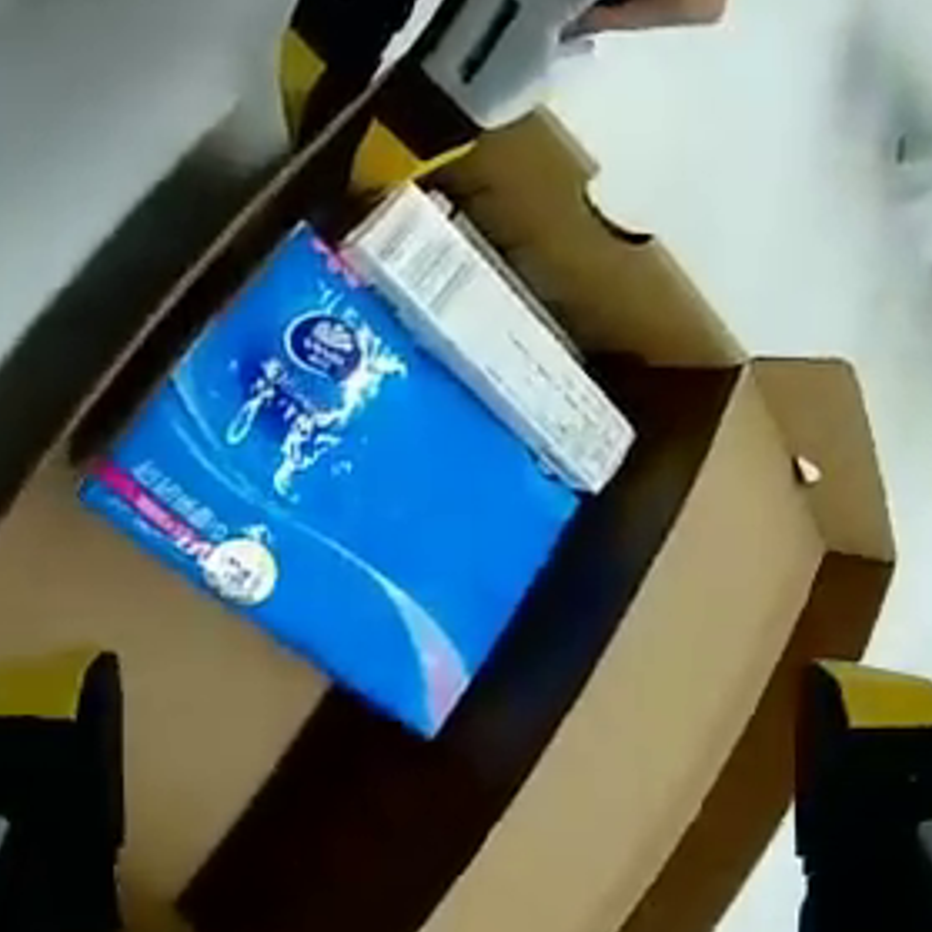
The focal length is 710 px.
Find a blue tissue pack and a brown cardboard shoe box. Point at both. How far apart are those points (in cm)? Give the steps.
Blue tissue pack: pixel (308, 466), depth ≈ 18.6 cm
Brown cardboard shoe box: pixel (429, 926), depth ≈ 16.0 cm
Offset in the image plane ≈ 14.3 cm
Depth offset = 18.6 - 16.0 = 2.6 cm
Straight-line distance = sqrt(offset in the image plane^2 + depth offset^2) = sqrt(14.3^2 + 2.6^2) = 14.5 cm
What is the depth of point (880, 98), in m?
0.54
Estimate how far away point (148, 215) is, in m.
0.23
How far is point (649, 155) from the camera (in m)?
0.35
